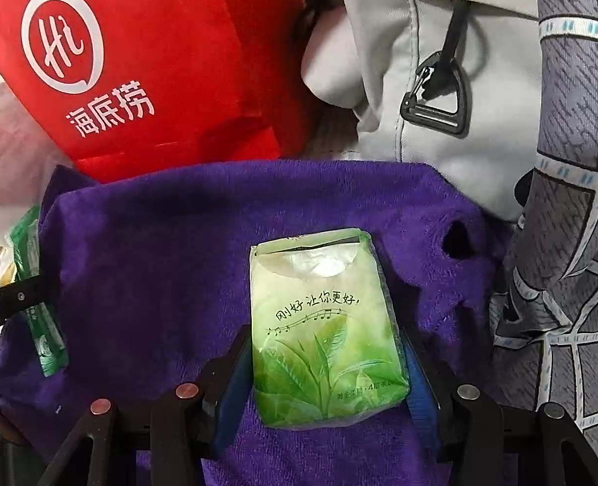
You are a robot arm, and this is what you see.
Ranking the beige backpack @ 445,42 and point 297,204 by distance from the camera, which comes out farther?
Point 297,204.
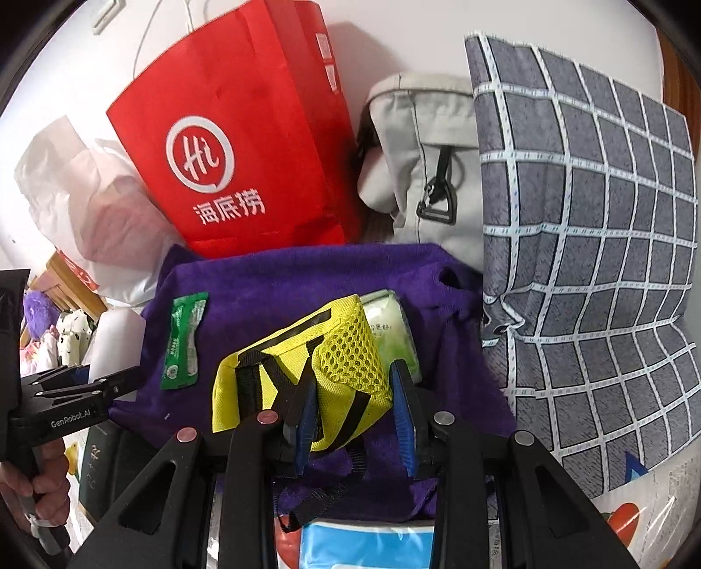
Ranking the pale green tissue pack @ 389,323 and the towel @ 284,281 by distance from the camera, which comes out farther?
The towel.
